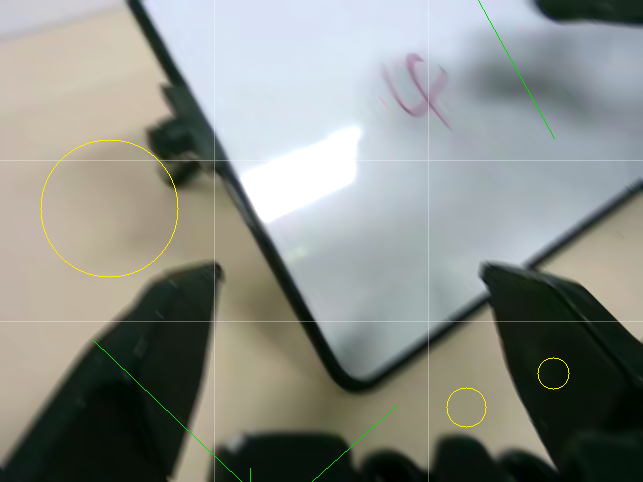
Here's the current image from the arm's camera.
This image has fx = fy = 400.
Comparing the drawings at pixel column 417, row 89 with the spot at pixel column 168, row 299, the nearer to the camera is the spot at pixel column 168, row 299.
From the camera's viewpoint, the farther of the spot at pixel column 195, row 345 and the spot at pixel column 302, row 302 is the spot at pixel column 302, row 302.
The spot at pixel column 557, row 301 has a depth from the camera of 7.5 cm.
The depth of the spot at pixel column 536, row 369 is 7.9 cm.
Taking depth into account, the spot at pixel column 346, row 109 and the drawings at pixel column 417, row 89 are 3.7 cm apart.
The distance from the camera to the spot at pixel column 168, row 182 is 21.6 cm.
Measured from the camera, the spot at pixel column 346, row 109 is 16.3 cm away.
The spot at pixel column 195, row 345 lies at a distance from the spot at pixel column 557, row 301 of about 7.3 cm.
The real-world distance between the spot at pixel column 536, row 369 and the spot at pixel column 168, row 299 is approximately 7.4 cm.
